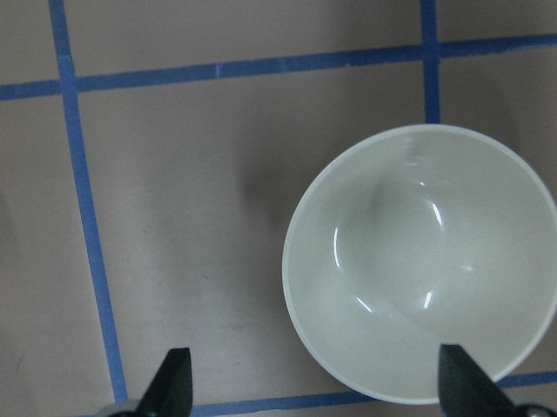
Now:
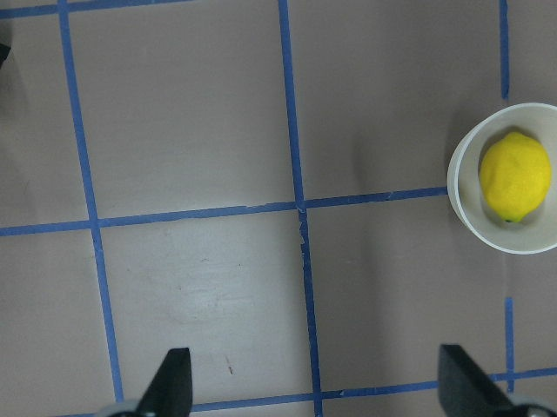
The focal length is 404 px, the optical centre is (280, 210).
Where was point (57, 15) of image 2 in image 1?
[59, 97]
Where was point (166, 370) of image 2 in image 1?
on the gripper
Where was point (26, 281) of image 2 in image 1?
out of view
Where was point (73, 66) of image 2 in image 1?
[86, 180]
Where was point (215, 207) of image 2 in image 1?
[312, 391]
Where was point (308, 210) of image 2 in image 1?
hidden
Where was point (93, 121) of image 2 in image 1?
[120, 265]
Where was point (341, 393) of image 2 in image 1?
out of view
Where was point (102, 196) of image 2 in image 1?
[135, 378]
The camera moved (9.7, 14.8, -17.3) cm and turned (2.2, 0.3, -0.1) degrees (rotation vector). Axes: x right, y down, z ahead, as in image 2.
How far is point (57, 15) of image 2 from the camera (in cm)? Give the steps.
Match in image 1: (59, 97)
Lens distortion: small
With the camera's turn undone = (59, 97) rotated by (-2.2, -0.3, 0.1) degrees = (59, 113)
Shift in y = 113 - 15 = 98 px
Pixels from centre = 113 - 210 = -97 px
Depth = (focal length · move down - pixels from centre · move ahead) / shift = (404 · 14.8 - (-97) · (-17.3)) / 98 = (5979.2 - 1678.1) / 98 = 4301.1 / 98 = 43.9 cm
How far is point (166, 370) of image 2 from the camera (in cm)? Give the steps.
Match in image 1: it moves with the camera, so can't triangulate
Depth ≈ 12.7 cm
